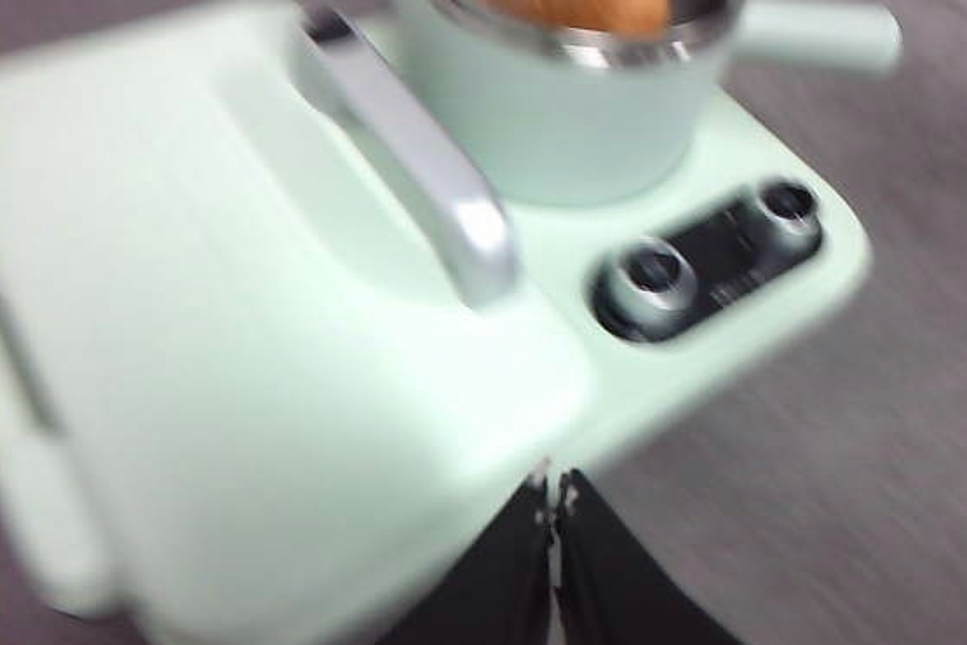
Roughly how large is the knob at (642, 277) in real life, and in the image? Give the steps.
Physical size: about 3.6 cm
Opposite edges: (621, 253), (679, 319)
Size in pixels = sqrt((679 - 621)^2 + (319 - 253)^2) = 88 px
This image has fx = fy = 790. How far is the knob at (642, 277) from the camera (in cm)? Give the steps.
Distance = focal length * physical size / size in pixels = 790 * 3.6 / 88 = 32.3 cm
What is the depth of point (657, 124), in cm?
33.6
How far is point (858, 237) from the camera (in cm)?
38.2
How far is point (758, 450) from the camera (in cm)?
37.4
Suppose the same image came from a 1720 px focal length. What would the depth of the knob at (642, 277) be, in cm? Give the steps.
Distance = focal length * physical size / size in pixels = 1720 * 3.6 / 88 = 70.4 cm
